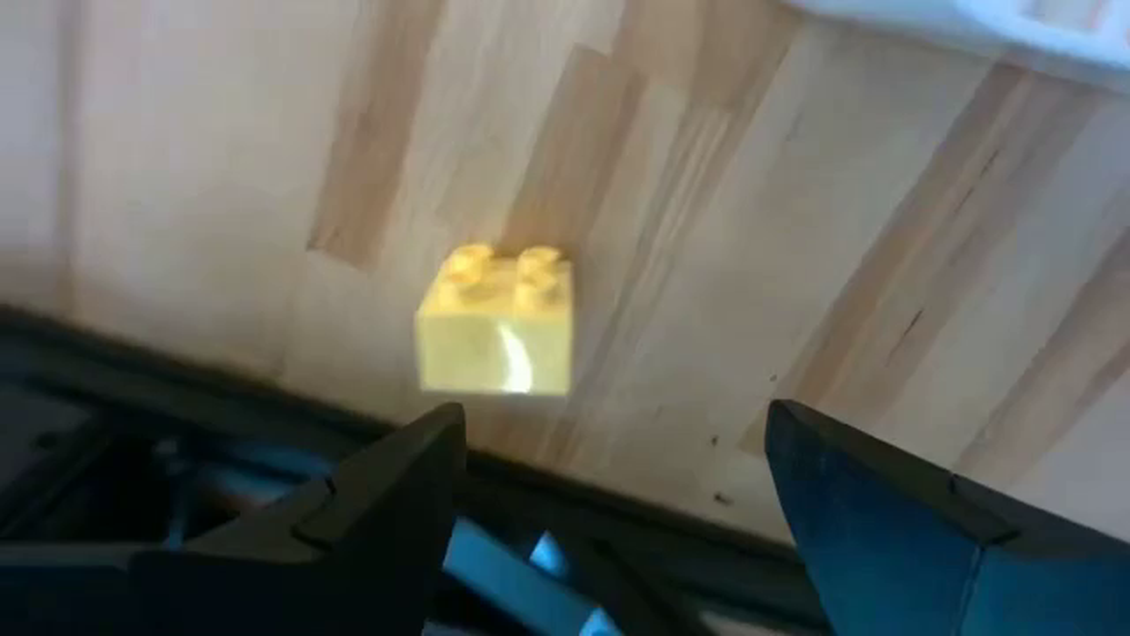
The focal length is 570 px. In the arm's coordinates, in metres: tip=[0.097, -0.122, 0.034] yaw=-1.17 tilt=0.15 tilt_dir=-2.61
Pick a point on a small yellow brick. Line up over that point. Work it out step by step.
Small yellow brick: pixel (497, 320)
Where the gripper would land: (604, 308)
Offset right in the picture ≈ -0.025 m
Offset up in the picture ≈ 0.013 m, after correcting for the viewing angle (in raw pixels, the point is below the landing spot)
Picture right, in the arm's axes = (cos(yaw), sin(yaw)) = (cos(-1.17), sin(-1.17)) = (0.390, -0.921)
Picture up, in the arm's axes = (-sin(yaw), cos(yaw)) = (0.921, 0.390)
Move = offset right · picture right + offset up · picture up = -0.025 · (0.390, -0.921) + 0.013 · (0.921, 0.390) = (0.002, 0.028) m
Goal = tip + move = (0.097, -0.122) + (0.002, 0.028) = (0.099, -0.094) m
Distance to move = √(0.002² + 0.028²) = 0.028 m
Lined up before moving (within 0.02 m)? 0.028 ≥ 0.02, so no
